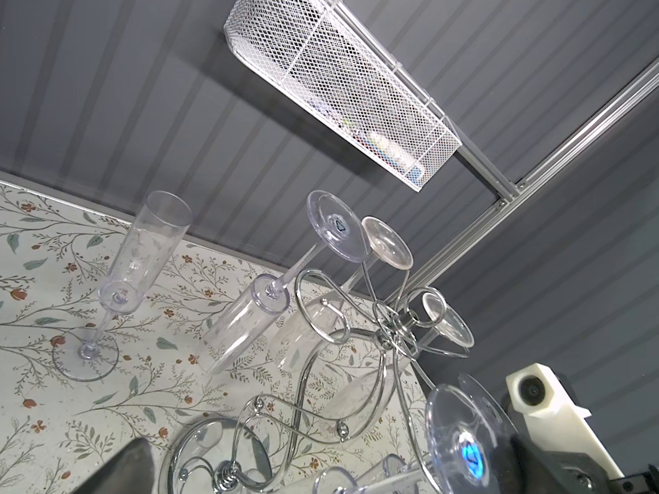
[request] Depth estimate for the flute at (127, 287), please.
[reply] 0.370 m
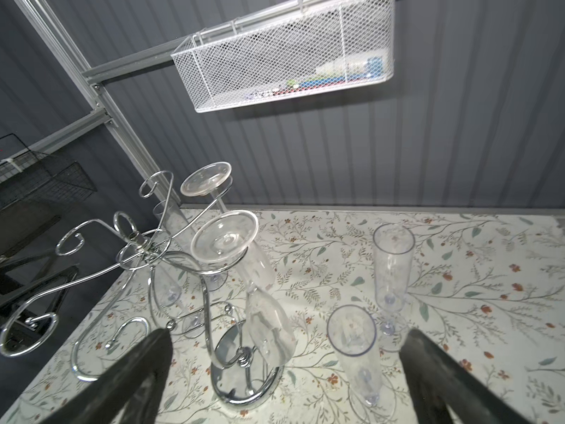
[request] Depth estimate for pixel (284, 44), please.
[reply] 0.390 m
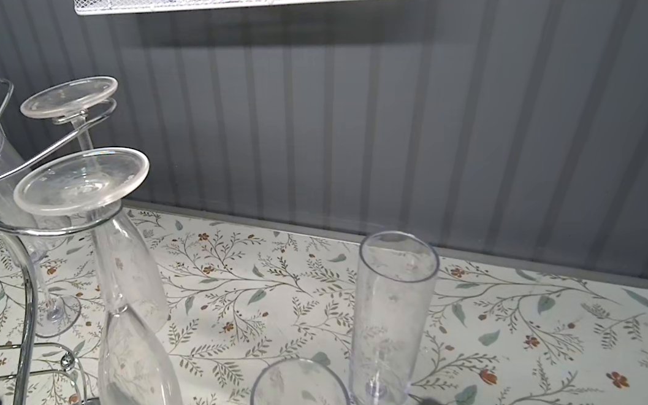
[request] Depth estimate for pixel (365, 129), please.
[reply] 0.612 m
